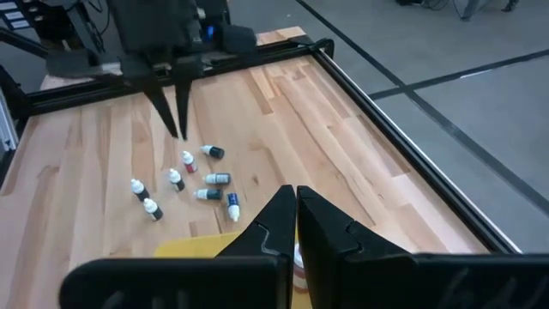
Between the surface at (x=283, y=39) and the surface at (x=319, y=279), the nearer to the camera turns out to be the surface at (x=319, y=279).
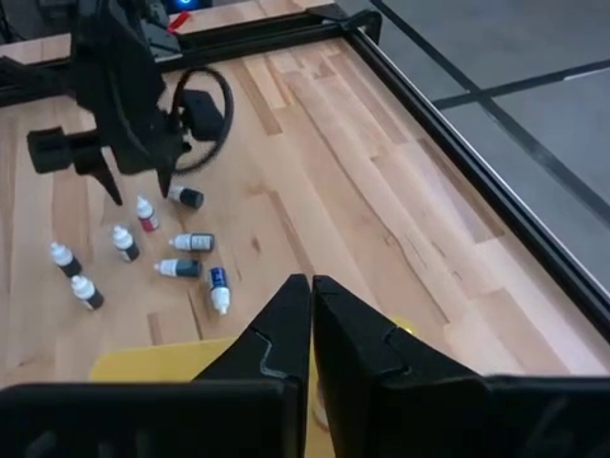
Between the surface at (x=103, y=276) and the surface at (x=379, y=92), the nearer to the camera turns out to be the surface at (x=103, y=276).
